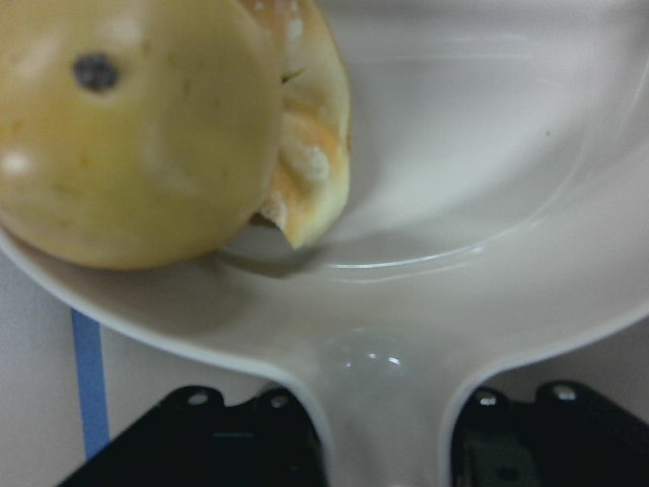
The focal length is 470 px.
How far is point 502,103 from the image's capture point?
0.552 feet

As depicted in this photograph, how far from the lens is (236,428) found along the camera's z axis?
0.101m

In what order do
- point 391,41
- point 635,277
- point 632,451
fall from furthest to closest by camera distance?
point 391,41 → point 635,277 → point 632,451

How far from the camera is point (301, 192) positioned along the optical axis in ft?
0.450

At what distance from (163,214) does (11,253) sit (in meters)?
0.049

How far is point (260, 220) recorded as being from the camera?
160 mm

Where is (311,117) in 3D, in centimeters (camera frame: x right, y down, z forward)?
(-0.6, -3.5, 13.3)

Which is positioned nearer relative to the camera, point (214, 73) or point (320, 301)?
point (214, 73)

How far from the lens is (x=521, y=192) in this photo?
171mm

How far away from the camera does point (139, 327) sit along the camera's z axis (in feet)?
0.415

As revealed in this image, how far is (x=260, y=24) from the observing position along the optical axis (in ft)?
0.385

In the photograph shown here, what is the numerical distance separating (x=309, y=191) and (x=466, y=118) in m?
0.068

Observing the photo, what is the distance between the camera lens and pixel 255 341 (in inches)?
5.40

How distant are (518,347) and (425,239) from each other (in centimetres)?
5.0

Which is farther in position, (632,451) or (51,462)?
(51,462)

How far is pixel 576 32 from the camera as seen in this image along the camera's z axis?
0.545 ft

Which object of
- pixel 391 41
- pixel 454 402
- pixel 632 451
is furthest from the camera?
pixel 391 41

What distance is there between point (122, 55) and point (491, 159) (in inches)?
4.89

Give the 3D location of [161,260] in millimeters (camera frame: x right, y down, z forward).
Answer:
(-41, 4, 114)

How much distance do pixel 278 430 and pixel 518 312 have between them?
0.086 m

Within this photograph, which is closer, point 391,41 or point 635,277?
point 635,277

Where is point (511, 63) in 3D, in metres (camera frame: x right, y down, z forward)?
(0.063, -0.063, 0.167)
